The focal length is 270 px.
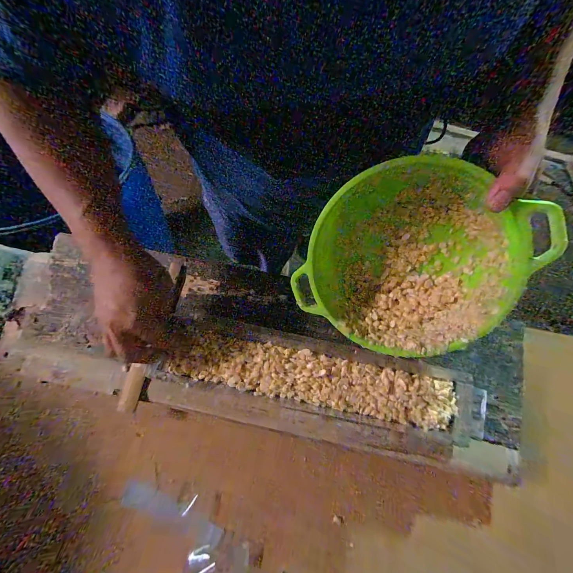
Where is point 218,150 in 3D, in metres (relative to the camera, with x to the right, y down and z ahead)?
(-0.093, -0.186, 0.375)

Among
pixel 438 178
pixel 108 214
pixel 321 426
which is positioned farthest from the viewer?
pixel 321 426

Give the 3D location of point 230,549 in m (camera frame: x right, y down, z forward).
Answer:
(-0.081, 0.379, 0.391)

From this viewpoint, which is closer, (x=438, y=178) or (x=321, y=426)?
(x=438, y=178)

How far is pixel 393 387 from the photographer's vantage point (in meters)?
0.346

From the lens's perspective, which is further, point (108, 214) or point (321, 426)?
point (321, 426)

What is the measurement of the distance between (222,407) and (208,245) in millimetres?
236

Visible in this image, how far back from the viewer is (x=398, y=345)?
0.312 metres

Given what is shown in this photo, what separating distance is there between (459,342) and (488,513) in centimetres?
29.0

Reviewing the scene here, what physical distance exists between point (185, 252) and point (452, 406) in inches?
16.21

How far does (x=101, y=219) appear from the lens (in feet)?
1.100

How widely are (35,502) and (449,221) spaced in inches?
25.80

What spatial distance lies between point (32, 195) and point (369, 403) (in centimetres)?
84.6

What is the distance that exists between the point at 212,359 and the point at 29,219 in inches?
24.38

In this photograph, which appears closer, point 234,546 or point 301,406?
point 301,406

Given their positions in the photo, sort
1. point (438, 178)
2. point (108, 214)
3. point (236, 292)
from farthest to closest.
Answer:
point (236, 292), point (108, 214), point (438, 178)

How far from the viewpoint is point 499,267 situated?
11.12 inches

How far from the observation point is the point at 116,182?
336 mm

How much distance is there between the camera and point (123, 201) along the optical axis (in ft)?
1.129

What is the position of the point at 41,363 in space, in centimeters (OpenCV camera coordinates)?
(-36.2, 11.4, 40.6)

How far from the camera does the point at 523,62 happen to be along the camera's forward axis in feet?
0.841

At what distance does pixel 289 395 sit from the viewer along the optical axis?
35.0 cm

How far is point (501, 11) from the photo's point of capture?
259 millimetres
